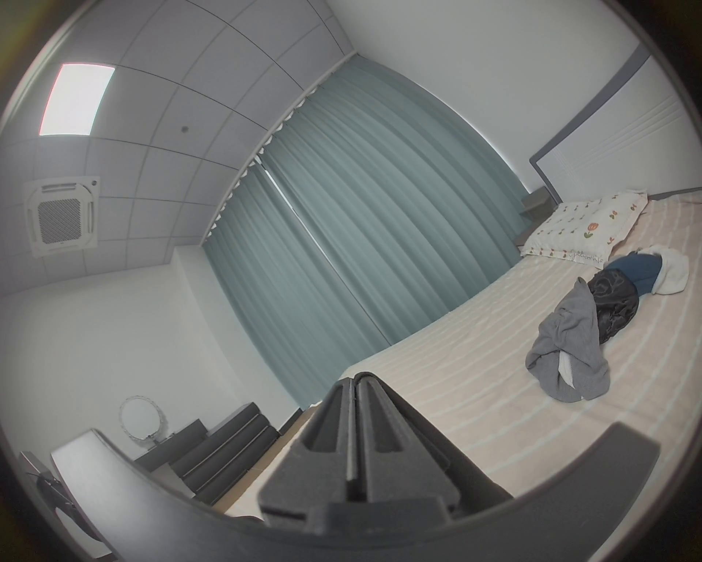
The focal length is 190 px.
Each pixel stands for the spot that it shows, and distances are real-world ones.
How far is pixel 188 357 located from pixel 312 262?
200.1cm

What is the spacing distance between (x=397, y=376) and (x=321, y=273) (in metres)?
1.192

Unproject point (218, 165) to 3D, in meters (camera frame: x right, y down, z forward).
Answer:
(-1.493, -1.304, 1.654)

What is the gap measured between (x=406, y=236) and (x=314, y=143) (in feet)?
4.223

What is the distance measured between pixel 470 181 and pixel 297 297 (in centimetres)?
188.2

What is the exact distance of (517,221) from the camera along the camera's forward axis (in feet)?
3.690

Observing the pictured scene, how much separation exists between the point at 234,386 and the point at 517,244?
10.701ft

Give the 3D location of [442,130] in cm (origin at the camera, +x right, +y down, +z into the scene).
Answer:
(75.1, -122.5, 119.3)

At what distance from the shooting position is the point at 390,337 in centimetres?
162.6

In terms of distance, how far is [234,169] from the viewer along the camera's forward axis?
186.0 centimetres

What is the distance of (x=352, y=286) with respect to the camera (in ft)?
5.524

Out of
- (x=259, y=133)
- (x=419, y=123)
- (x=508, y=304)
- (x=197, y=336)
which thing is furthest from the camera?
(x=197, y=336)

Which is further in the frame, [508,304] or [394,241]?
[394,241]

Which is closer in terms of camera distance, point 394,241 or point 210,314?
point 394,241

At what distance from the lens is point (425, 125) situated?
123.1 centimetres

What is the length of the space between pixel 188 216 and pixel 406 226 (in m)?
2.614

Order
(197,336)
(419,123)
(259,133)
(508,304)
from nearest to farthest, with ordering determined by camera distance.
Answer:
(508,304) < (419,123) < (259,133) < (197,336)

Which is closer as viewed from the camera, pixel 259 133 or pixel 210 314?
pixel 259 133

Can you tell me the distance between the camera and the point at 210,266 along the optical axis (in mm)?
2431

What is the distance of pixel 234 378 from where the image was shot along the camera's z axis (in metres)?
1.922

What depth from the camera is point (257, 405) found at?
1886mm

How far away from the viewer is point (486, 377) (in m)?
0.452

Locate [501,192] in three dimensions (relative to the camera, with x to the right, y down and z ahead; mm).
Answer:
(1156, -683, 1129)
